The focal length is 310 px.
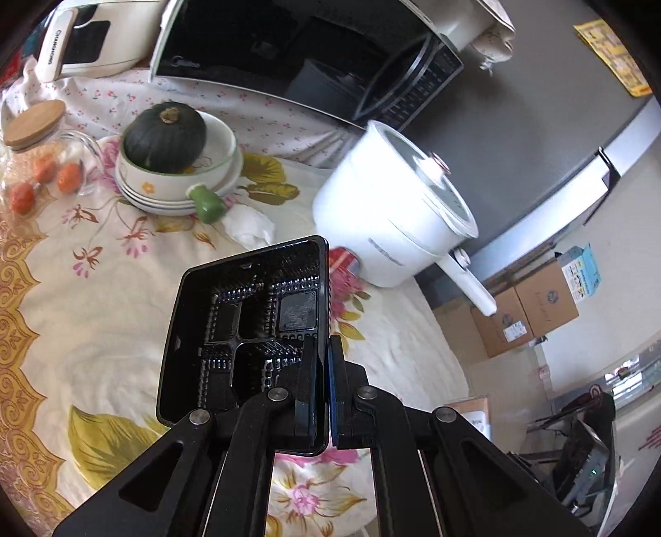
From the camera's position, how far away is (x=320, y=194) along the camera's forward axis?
39.8 cm

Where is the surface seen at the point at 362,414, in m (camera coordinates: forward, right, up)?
(0.065, 0.011, -0.039)

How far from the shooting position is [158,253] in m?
0.238

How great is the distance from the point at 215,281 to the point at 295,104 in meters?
0.378

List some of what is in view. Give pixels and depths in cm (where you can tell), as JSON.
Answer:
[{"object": "black plastic tray", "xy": [248, 326]}, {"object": "green squash", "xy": [165, 136], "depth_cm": 19.8}]

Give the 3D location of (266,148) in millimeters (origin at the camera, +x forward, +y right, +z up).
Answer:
(436, -108, 251)

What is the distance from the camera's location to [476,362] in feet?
3.636

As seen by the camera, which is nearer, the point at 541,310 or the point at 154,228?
the point at 154,228

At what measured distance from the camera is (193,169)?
274 millimetres

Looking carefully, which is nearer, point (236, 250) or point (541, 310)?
point (236, 250)

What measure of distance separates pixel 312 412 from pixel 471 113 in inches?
26.91

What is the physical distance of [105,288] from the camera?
18.7 centimetres

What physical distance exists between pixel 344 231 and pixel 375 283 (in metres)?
0.097

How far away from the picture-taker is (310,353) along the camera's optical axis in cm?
9.3

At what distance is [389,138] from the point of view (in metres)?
0.330

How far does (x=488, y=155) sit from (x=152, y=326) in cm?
67.2

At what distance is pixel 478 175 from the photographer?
46.9cm

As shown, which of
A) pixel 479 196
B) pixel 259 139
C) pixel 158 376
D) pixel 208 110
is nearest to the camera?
pixel 158 376
